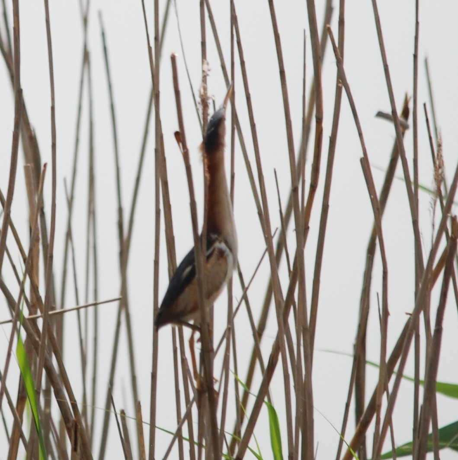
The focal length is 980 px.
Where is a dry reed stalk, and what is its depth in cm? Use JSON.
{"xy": [288, 209], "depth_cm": 145.4}
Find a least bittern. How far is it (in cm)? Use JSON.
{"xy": [217, 239], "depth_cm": 124.7}
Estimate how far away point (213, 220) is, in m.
1.250
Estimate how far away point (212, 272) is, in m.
1.235
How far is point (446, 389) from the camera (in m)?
1.377
